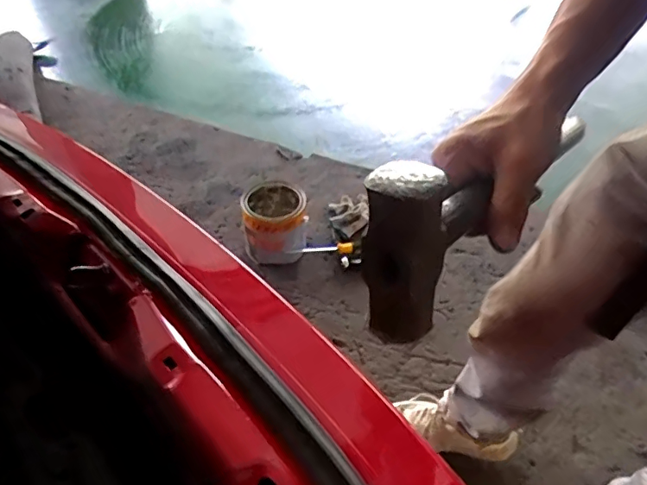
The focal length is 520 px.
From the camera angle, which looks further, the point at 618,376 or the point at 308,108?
the point at 308,108

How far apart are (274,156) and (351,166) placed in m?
0.266

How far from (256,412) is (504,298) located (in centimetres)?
36.9

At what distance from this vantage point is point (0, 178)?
0.599 metres

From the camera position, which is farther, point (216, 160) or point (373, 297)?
point (216, 160)

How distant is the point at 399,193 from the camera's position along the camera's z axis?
27.6cm

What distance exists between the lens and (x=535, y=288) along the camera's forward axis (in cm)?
59.5

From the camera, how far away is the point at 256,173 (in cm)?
167.3

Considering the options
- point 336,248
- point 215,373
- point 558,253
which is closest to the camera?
point 215,373

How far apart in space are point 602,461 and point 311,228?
2.850 ft

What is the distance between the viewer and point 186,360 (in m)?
0.422

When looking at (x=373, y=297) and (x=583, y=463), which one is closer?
(x=373, y=297)

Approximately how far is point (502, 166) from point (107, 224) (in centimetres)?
39.9

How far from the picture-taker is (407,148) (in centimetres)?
181.0

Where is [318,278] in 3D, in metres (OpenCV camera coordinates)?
(-0.014, 0.092, 1.317)

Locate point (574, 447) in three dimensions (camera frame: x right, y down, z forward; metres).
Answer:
(0.490, 0.403, 1.018)

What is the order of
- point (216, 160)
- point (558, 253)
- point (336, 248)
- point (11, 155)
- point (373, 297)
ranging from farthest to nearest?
point (216, 160), point (336, 248), point (11, 155), point (558, 253), point (373, 297)

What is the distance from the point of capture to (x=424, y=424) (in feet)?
3.170

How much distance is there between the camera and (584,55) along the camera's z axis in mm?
382

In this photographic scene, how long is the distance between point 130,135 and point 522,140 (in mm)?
1738

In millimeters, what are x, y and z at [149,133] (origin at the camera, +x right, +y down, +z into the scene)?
(-615, -383, 1819)

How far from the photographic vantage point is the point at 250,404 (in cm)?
38.8

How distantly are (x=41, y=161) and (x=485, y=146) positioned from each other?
548 millimetres
